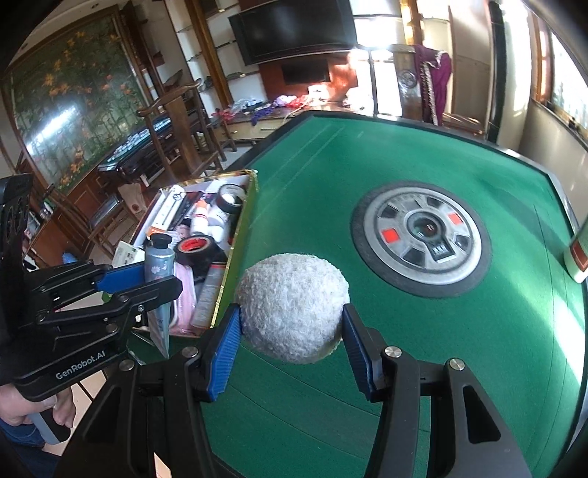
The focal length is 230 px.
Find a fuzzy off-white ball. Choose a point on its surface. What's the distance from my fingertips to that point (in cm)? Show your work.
Where the fingertips would meet: pixel (293, 312), depth ≈ 12.9 cm
Fuzzy off-white ball: pixel (291, 305), depth ≈ 8.7 cm
Ahead = object depth - fingertip depth = 8.7 - 12.9 = -4.2 cm
Right of the fingertips ≈ -0.1 cm
Down from the fingertips ≈ -1.5 cm
Straight-line distance = √(ahead² + right² + down²) = √((-4.2)² + (-0.1)² + (-1.5)²) = 4.5 cm
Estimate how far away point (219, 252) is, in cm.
29.5
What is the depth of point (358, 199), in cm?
34.9
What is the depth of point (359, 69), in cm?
153.6
